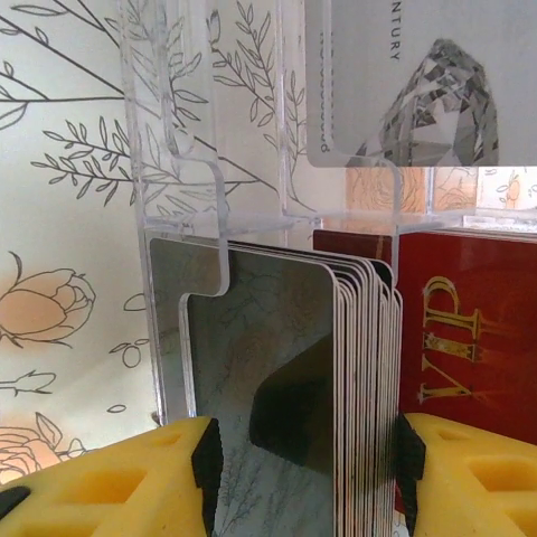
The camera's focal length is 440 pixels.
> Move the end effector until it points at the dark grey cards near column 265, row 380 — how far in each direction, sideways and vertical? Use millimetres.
9 left and 15 up
